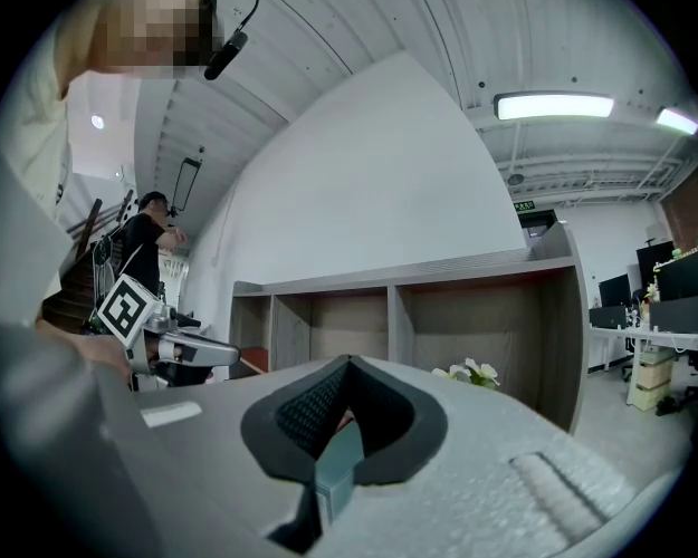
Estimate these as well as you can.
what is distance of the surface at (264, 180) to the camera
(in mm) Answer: 1009 mm
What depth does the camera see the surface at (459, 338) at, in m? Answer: 0.278 m
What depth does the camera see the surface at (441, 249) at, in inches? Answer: 13.0 in
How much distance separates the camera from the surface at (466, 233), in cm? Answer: 30.4 cm
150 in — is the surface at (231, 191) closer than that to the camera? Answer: yes
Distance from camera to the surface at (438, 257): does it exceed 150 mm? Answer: yes
